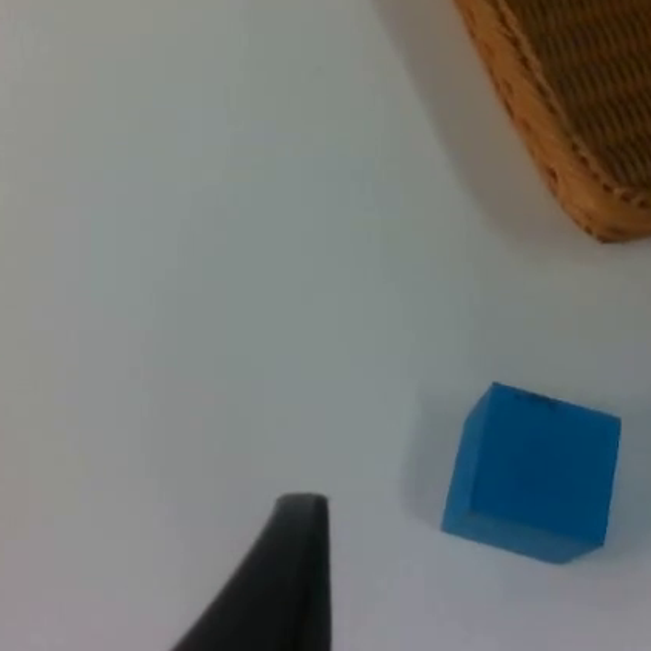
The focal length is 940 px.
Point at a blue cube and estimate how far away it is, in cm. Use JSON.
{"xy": [534, 469], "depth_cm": 33.2}
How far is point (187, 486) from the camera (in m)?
0.362
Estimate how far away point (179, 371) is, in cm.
38.1
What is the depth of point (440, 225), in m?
0.424
